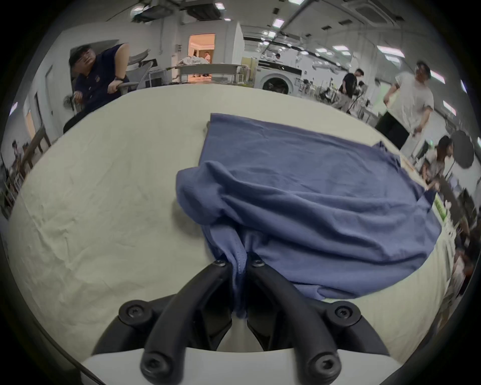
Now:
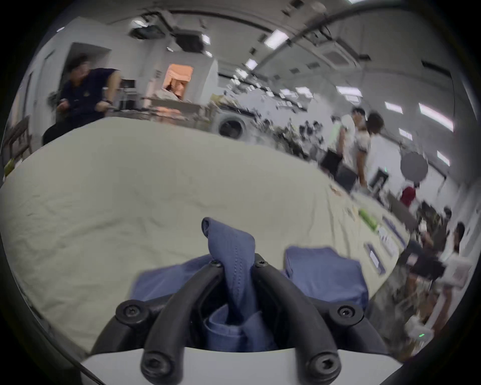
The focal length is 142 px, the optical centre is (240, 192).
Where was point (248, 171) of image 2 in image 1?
[337, 134]
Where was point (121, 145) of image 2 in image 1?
[147, 110]
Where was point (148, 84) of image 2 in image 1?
[171, 59]
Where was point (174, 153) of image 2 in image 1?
[231, 108]
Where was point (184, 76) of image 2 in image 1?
[207, 46]
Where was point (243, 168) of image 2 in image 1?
[329, 130]
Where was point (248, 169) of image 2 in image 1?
[334, 131]
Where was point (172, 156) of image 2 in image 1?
[229, 111]
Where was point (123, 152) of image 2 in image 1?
[150, 116]
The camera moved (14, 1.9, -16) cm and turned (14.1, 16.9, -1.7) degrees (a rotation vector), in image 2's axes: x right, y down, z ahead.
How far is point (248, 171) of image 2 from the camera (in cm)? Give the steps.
Match in image 1: (337, 134)
Lens distortion: too large to triangulate
Depth ≈ 58.5 cm
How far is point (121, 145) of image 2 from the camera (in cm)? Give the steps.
Match in image 1: (147, 110)
Lens distortion: too large to triangulate
Depth ≈ 42.3 cm
